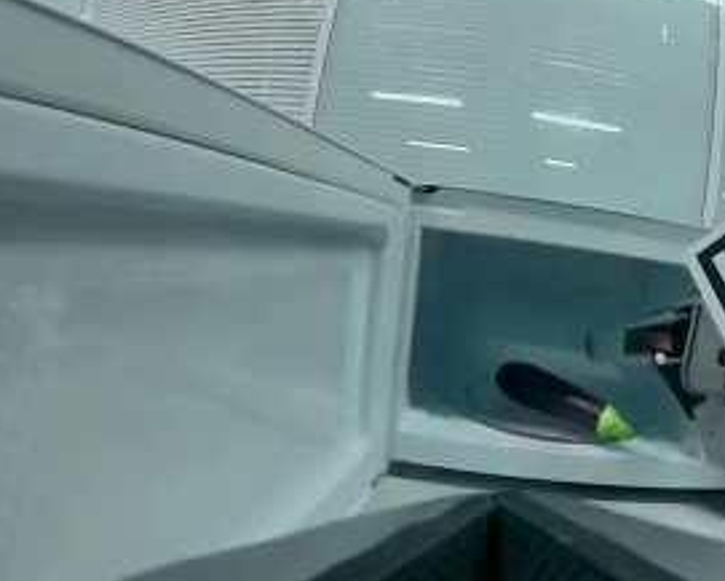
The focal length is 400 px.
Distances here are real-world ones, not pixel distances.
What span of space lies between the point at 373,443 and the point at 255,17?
4.080 feet

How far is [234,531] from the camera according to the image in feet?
0.588

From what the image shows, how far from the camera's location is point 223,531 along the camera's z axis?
17.2cm

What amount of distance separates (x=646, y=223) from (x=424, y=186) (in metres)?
0.182

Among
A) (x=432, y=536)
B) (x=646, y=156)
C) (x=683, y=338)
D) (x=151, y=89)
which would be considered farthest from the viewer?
(x=646, y=156)

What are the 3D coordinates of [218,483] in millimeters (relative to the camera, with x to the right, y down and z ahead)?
(-65, 81, 169)

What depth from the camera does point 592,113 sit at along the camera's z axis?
84.9 centimetres

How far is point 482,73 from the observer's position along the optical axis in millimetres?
920

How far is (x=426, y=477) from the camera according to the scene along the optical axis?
0.347m

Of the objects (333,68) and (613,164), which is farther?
(333,68)

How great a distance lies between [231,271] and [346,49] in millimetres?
1060

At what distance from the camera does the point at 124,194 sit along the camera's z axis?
0.112 m

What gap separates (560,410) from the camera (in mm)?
343

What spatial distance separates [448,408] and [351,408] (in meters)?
0.149

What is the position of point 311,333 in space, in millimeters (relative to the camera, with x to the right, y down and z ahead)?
(-28, 24, 230)

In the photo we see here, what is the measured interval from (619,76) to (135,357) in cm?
113.9

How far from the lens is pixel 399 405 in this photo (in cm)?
34.8

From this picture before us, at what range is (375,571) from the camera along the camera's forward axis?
68 mm

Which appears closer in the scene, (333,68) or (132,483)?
(132,483)

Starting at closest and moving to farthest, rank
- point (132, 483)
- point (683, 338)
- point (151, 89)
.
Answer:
point (151, 89), point (132, 483), point (683, 338)

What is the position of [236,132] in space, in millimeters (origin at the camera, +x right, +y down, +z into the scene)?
(-46, -54, 142)

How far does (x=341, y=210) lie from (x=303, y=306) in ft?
0.178

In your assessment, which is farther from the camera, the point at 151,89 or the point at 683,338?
the point at 683,338
